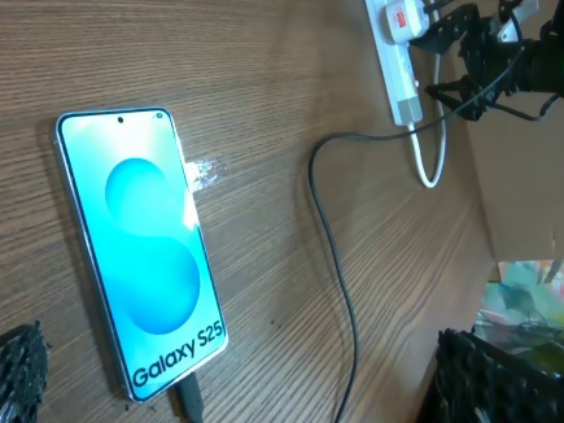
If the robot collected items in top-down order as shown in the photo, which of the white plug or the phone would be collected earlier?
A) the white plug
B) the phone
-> A)
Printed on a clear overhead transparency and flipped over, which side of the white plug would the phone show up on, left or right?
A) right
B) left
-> A)
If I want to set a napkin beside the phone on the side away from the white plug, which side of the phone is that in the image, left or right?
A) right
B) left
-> B)
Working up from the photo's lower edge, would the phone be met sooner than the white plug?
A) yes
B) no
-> A)
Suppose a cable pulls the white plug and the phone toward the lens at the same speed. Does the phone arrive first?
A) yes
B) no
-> A)
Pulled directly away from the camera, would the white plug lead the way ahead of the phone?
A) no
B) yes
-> B)
